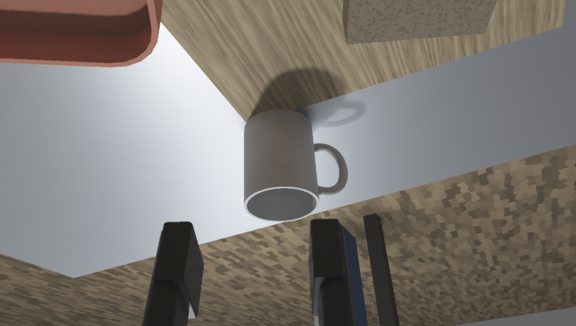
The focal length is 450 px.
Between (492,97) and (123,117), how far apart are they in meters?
0.410

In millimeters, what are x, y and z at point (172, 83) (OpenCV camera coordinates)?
(-118, -81, 461)

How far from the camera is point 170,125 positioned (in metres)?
0.519

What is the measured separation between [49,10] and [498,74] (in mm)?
430

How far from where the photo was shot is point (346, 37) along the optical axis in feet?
1.251

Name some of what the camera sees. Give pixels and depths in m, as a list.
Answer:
- box (413,19): 0.366 m
- mug (284,166): 0.462 m

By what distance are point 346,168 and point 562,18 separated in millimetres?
251

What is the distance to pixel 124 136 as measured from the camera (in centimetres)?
53.1

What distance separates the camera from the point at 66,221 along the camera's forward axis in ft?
2.309

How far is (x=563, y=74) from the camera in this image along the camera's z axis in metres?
0.480

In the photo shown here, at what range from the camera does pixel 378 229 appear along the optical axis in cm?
212.0

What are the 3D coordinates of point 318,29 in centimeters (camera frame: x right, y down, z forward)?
(2.8, -12.1, 41.2)

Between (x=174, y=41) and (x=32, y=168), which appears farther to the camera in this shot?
(x=32, y=168)

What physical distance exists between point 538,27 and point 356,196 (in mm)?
342

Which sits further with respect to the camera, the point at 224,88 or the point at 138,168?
the point at 138,168

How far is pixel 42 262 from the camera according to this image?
33.01 inches

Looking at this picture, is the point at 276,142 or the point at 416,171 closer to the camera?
the point at 276,142

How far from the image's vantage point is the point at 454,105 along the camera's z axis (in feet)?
1.687
